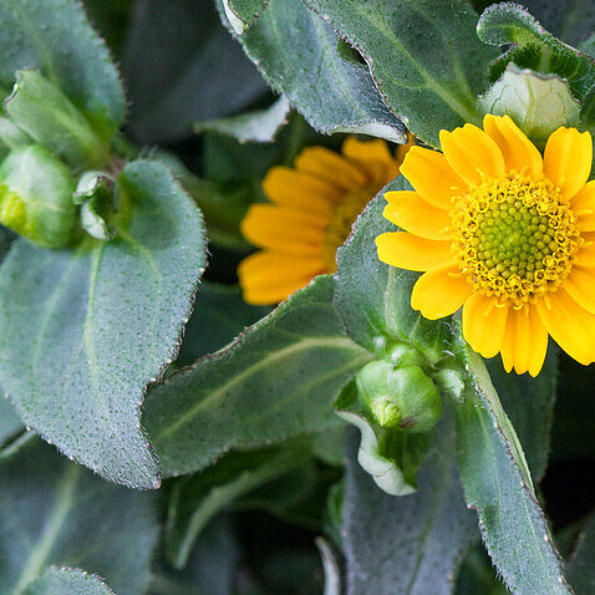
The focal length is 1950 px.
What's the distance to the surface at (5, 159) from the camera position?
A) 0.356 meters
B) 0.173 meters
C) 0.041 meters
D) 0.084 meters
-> B
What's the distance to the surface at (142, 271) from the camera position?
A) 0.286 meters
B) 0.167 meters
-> B
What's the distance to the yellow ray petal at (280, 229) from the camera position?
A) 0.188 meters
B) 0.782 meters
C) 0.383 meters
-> A
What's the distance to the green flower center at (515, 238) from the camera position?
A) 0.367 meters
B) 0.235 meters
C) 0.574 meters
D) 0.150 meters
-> D
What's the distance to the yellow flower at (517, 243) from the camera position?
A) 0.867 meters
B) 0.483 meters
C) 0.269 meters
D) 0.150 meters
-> D
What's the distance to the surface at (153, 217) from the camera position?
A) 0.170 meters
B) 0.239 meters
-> A
